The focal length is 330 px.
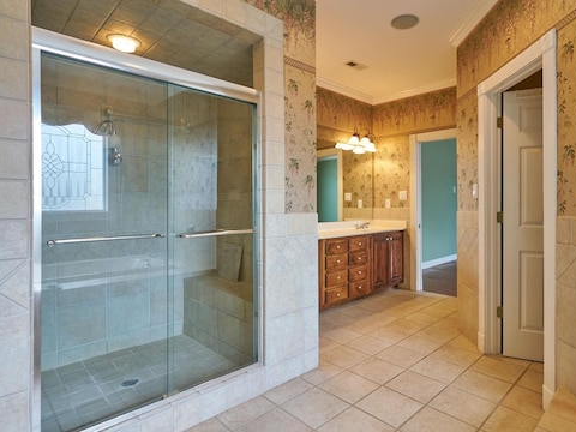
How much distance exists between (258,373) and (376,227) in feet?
9.86

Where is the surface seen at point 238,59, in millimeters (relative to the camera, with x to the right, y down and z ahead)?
(-359, -1175, 2499)

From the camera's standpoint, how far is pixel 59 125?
235cm

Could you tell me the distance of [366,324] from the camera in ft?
10.7

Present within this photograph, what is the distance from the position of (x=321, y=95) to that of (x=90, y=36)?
2.53 m

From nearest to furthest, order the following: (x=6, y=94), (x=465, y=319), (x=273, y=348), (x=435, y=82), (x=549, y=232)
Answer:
(x=6, y=94) < (x=549, y=232) < (x=273, y=348) < (x=465, y=319) < (x=435, y=82)

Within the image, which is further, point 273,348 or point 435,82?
point 435,82

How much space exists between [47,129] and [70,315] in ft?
4.32

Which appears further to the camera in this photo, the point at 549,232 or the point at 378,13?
the point at 378,13

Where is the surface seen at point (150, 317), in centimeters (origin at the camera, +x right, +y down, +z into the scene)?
(-109, 82, 278)

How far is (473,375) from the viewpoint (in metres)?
2.19

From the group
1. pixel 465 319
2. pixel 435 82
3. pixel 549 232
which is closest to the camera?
pixel 549 232

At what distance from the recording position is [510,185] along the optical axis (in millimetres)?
2361

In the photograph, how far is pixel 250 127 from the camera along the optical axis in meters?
2.28

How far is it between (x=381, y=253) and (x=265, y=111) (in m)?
2.77

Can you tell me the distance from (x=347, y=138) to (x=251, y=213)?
267 centimetres

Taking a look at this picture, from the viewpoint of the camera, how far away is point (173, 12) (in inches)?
77.1

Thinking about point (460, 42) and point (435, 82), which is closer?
point (460, 42)

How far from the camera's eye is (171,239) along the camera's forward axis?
2506 mm

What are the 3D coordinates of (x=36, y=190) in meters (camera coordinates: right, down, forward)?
(-1.06, -0.11, 1.52)

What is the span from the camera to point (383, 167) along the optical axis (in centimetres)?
471

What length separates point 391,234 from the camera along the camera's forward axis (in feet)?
14.3

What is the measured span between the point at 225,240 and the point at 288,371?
1.06 meters
